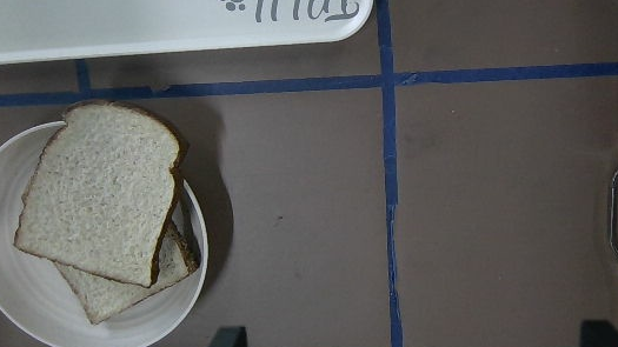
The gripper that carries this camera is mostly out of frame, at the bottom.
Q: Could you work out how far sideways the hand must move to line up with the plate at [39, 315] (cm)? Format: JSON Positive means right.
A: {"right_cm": -29.5}
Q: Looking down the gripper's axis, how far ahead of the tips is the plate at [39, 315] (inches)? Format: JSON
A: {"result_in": 11.6}
